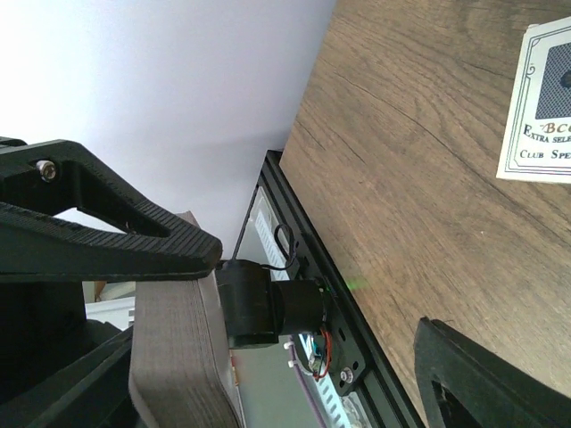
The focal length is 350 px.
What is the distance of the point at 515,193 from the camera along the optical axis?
22.7 centimetres

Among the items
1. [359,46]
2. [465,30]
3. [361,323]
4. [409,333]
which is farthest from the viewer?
[359,46]

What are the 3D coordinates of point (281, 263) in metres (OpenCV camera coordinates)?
(-0.004, 0.077, 0.540)

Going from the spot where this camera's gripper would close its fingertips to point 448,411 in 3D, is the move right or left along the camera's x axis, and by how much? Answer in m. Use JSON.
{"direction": "right", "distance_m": 0.036}

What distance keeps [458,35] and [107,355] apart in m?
0.318

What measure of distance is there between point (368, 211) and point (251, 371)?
424 mm

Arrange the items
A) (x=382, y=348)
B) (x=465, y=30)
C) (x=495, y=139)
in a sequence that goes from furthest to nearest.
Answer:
(x=382, y=348) > (x=465, y=30) > (x=495, y=139)

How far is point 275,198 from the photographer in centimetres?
57.9

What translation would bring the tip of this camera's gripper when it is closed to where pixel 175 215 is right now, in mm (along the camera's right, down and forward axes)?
(-37, -34, 17)

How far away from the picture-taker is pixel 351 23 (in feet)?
1.337

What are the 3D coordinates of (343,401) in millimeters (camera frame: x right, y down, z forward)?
(65, 204, 376)

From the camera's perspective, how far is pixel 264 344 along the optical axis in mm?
356

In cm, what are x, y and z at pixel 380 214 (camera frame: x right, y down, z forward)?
(9.6, 0.1, 34.6)

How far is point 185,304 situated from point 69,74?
49.6 centimetres

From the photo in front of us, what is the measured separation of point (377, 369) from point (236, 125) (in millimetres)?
417

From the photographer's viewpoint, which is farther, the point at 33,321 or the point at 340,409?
the point at 340,409

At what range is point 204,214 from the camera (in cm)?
67.6

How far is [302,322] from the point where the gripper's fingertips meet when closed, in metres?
0.304

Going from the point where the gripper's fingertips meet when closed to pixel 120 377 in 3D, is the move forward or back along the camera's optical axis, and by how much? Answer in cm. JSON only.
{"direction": "back", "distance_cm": 2.4}

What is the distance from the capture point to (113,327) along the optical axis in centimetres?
15.8

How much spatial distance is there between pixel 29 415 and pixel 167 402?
0.072 feet

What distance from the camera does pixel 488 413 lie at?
0.201ft

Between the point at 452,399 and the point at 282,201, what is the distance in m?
0.478

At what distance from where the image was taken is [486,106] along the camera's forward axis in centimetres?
24.9

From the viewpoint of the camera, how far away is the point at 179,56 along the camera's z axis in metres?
0.482

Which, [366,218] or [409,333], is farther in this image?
[366,218]

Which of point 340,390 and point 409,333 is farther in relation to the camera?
point 340,390
